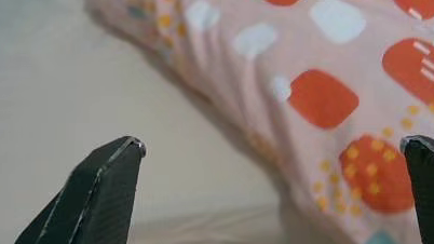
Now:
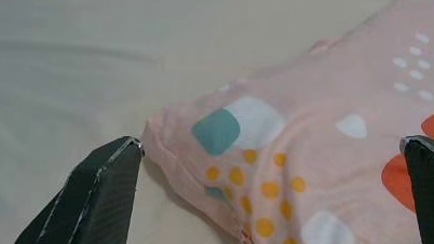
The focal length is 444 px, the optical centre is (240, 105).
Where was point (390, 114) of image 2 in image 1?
out of view
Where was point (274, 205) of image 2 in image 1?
[171, 5]
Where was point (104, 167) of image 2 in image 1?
on the gripper
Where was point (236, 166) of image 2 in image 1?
out of view
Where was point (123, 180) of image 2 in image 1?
on the gripper
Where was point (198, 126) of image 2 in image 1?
out of view
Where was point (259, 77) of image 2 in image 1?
out of view
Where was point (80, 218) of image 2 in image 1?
on the gripper
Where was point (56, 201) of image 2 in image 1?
on the gripper
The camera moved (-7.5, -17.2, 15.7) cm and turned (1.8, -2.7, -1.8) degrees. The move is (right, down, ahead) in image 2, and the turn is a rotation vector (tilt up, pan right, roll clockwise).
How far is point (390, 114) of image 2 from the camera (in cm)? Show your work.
Match in image 1: out of view, so can't triangulate
Depth ≈ 35.2 cm
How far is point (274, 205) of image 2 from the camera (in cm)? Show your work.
Match in image 1: (171, 5)
Lens distortion: small
Corrected for the turn = (171, 5) rotated by (-1.8, 2.7, 1.8) degrees = (196, 18)
Disparity in y = 18 - 205 = -187 px
Pixels from centre = 18 - 105 = -87 px
Depth = (focal length * move down - pixels from centre * move ahead) / disparity = (444 * (-17.2) - (-87) * 15.7) / (-187) = (-7636.8 - (-1365.9)) / (-187) = -6270.9 / (-187) = 33.5 cm
